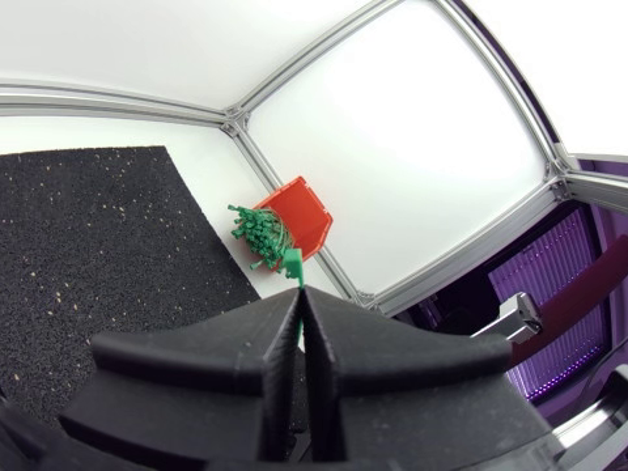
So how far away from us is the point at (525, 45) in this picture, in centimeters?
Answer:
About 46.9 centimeters.
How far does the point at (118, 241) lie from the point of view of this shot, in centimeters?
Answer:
About 31.9 centimeters.
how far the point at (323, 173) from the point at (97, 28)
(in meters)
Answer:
About 0.668 meters.
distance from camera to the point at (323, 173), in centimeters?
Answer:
About 82.4 centimeters.
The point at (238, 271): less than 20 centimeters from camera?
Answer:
No.
